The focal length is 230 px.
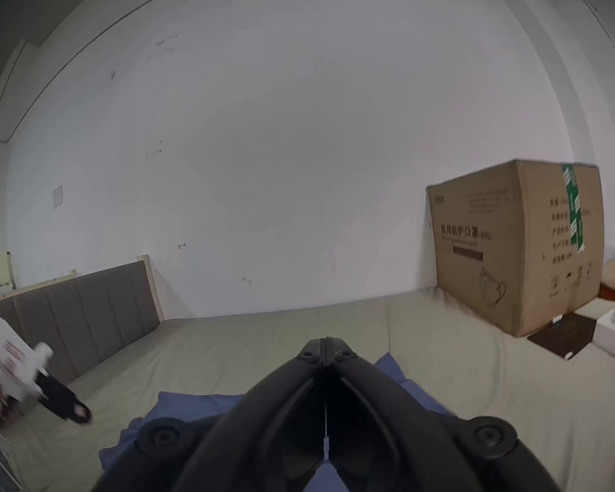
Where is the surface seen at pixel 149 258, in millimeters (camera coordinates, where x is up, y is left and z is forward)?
(-70, 911, 1159)

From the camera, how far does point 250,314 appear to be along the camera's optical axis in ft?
3.681

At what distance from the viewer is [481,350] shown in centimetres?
46.4

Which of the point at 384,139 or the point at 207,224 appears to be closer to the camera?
the point at 384,139

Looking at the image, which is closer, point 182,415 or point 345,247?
point 182,415

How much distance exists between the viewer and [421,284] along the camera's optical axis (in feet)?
3.484

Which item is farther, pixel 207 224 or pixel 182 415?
pixel 207 224

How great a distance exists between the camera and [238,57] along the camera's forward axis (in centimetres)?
100.7

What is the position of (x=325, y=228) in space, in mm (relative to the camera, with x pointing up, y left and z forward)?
(82, -81, 1069)

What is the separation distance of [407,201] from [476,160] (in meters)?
0.480

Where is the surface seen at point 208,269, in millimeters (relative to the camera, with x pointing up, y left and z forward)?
(-119, 510, 1133)

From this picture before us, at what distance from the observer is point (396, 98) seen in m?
0.969

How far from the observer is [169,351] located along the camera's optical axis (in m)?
0.766

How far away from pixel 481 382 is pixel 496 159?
117.6cm

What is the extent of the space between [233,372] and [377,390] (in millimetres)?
676

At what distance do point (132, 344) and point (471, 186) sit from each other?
1.527 metres

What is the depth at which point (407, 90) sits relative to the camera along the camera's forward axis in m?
0.956

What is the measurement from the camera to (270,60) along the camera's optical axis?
0.998 m

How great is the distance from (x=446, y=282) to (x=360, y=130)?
32.34 inches

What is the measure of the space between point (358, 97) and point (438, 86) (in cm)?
46.6

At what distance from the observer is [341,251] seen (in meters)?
1.074
